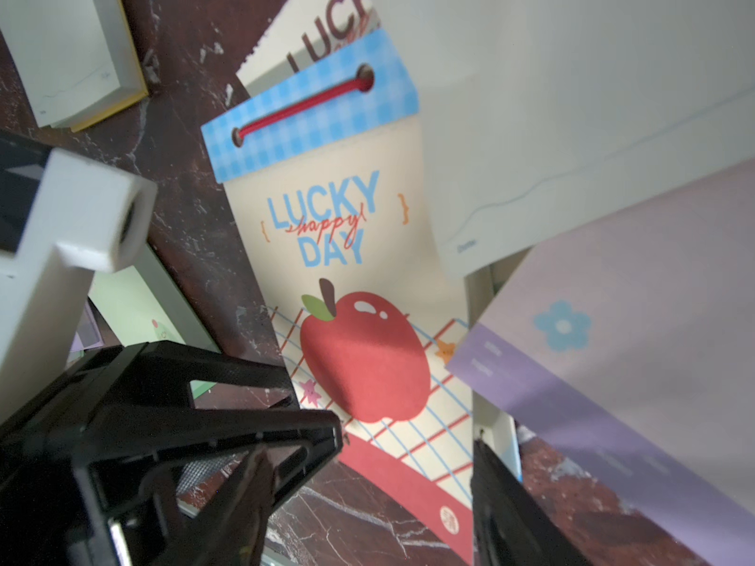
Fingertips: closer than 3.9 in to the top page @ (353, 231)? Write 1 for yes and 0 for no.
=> 1
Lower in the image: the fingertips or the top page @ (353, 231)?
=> the fingertips
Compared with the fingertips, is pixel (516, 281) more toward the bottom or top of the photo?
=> top
